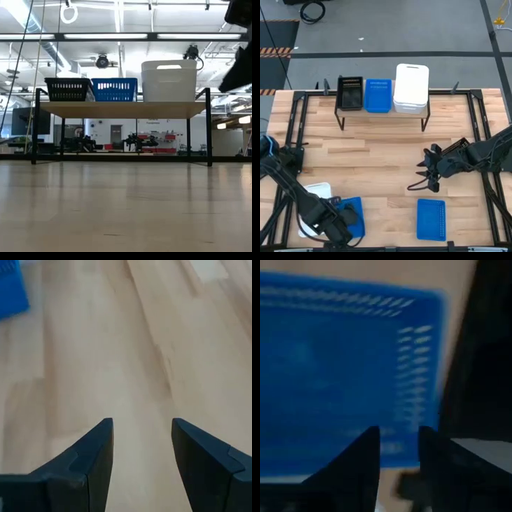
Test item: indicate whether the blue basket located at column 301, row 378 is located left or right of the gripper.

Left.

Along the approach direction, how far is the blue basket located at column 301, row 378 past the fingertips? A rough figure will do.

~87 mm.

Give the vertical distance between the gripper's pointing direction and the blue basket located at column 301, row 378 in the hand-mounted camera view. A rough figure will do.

3 mm up.

